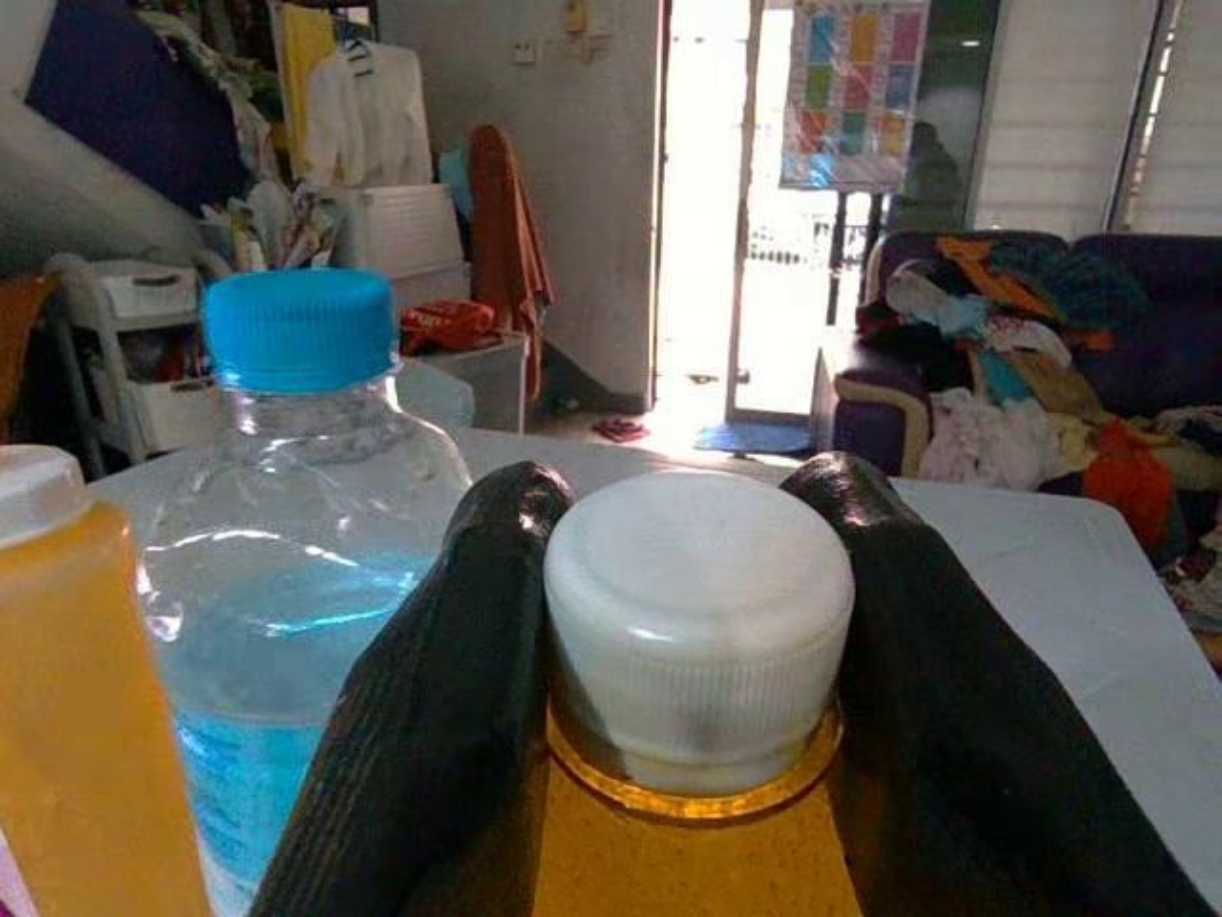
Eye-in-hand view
Q: If you faced the camera, which of your ears, right or left, would be nearer to the bottle located at column 302, row 530?
A: Right.
Q: Which way would a fan aimed from the bottle located at column 302, row 530 at the white cap located at column 701, row 587 push the air, left or right as seen by the camera?
A: Right.
